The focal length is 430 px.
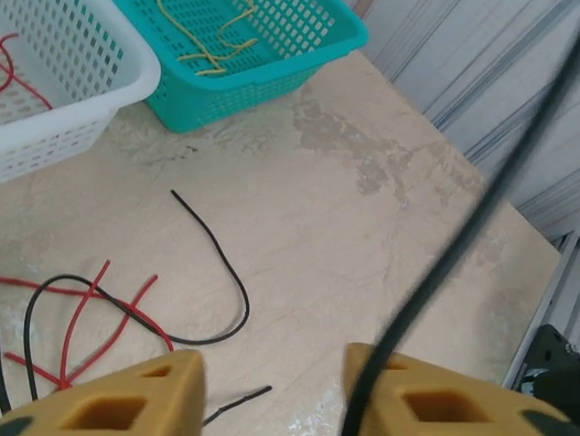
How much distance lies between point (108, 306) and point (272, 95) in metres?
0.294

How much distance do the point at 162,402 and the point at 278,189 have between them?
1.247 ft

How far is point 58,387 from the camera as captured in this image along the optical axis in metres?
0.271

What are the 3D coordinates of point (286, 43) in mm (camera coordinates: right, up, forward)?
(-5, 217, 528)

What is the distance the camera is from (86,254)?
0.324 metres

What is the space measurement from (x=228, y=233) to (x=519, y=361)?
33.8 centimetres

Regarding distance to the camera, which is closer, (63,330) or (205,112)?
(63,330)

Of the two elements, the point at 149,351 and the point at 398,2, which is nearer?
the point at 149,351

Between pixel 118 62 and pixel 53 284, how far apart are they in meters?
0.175

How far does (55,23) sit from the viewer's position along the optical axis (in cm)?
35.1

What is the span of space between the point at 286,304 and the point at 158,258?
0.117 metres

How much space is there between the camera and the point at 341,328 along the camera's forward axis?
1.287 ft

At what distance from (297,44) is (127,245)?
0.327 m

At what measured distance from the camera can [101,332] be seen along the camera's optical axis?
0.302 meters

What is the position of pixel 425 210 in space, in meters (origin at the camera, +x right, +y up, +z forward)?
(0.163, 0.010, 0.530)

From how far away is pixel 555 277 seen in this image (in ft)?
1.890

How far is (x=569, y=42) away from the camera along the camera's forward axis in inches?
21.88

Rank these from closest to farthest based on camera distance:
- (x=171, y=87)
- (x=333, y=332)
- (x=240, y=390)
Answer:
(x=240, y=390)
(x=171, y=87)
(x=333, y=332)

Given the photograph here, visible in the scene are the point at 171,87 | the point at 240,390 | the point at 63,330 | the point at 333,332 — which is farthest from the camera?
the point at 333,332

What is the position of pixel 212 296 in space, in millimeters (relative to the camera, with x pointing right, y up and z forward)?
(-64, -64, 353)

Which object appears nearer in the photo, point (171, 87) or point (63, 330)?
point (63, 330)

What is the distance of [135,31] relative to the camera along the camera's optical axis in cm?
31.7

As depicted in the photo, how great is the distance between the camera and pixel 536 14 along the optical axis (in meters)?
0.564
